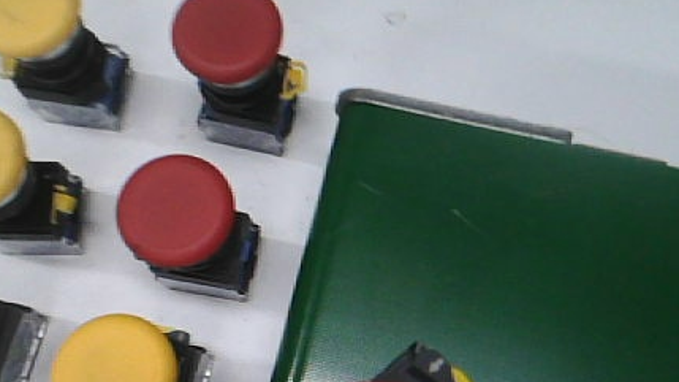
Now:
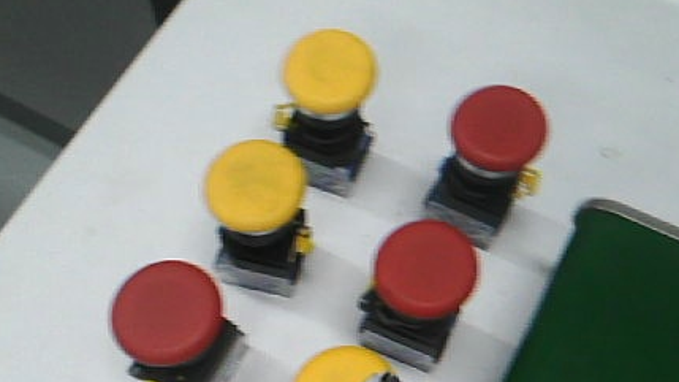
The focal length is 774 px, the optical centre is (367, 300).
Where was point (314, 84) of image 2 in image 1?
[8, 27]
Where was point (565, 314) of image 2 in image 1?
[335, 225]
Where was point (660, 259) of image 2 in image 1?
[425, 142]
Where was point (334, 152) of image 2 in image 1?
[76, 90]
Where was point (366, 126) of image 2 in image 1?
[111, 48]
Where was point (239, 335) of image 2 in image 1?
[26, 311]
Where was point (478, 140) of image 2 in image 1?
[207, 52]
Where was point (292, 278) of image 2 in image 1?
[72, 236]
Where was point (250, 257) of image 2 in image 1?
[9, 229]
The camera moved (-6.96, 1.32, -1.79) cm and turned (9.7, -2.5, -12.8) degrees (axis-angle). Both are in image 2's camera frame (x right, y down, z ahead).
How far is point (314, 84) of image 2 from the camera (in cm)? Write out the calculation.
Same point in image 1: (8, 27)
Lens distortion: small
Without the rotation = (8, 27) rotated by (-9.7, 2.5, 12.8) degrees = (115, 107)
Shift in x = 115 - 314 = -199 px
Pixels from centre = 115 - 367 = -252 px
Depth = (focal length * move right - pixels from centre * move ahead) / shift = (774 * (-6.96) - (-252) * (-1.79)) / (-199) = (-5387.04 - 451.08) / (-199) = -5838.12 / (-199) = 29.3 cm
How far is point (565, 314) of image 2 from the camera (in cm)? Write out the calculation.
Same point in image 1: (335, 225)
Lens distortion: small
Without the rotation = (335, 225) rotated by (-9.7, 2.5, 12.8) degrees = (371, 354)
Shift in x = 371 - 565 = -194 px
Pixels from centre = 371 - 367 = 4 px
Depth = (focal length * move right - pixels from centre * move ahead) / shift = (774 * (-6.96) - 4 * (-1.79)) / (-194) = (-5387.04 - (-7.16)) / (-194) = -5379.88 / (-194) = 27.7 cm
